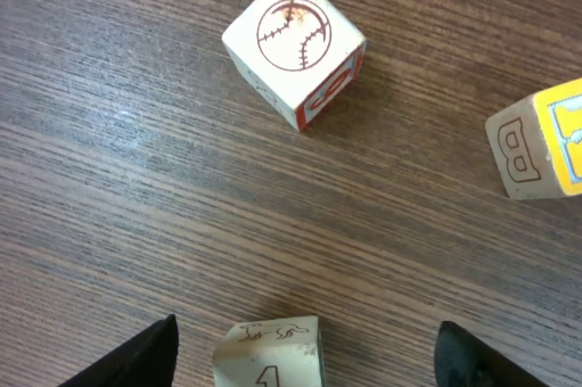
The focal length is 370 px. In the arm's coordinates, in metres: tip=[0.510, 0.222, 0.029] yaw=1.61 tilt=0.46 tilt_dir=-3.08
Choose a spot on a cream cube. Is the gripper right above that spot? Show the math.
Cream cube: pixel (268, 354)
Spot straight below the gripper: (306, 321)
Error right in the image: about -0.010 m
Error up in the image: about -0.007 m
Image right, in the arm's axes = (cos(yaw), sin(yaw)) = (cos(1.61), sin(1.61)) = (-0.039, 0.999)
Image up, in the arm's axes = (-sin(yaw), cos(yaw)) = (-0.999, -0.039)
Move = error right * image right + error up * image up = -0.010 * (-0.039, 0.999) + (-0.007) * (-0.999, -0.039) = (0.007, -0.010) m
Goal = tip + move = (0.510, 0.222) + (0.007, -0.010) = (0.517, 0.212) m
Length of the move = sqrt(0.007^2 + (-0.010)^2) = 0.012 m
Lined up (within 0.02 m)? 0.012 < 0.02, so yes
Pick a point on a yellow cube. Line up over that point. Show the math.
Yellow cube: pixel (576, 138)
Spot straight below the gripper: (306, 321)
Error right in the image: about 0.073 m
Error up in the image: about 0.053 m
Image right, in the arm's axes = (cos(yaw), sin(yaw)) = (cos(1.61), sin(1.61)) = (-0.039, 0.999)
Image up, in the arm's axes = (-sin(yaw), cos(yaw)) = (-0.999, -0.039)
Move = error right * image right + error up * image up = 0.073 * (-0.039, 0.999) + 0.053 * (-0.999, -0.039) = (-0.056, 0.071) m
Goal = tip + move = (0.510, 0.222) + (-0.056, 0.071) = (0.454, 0.293) m
Length of the move = sqrt((-0.056)^2 + 0.071^2) = 0.090 m
Lined up already (within 0.02 m)? 0.090 >= 0.02, so no
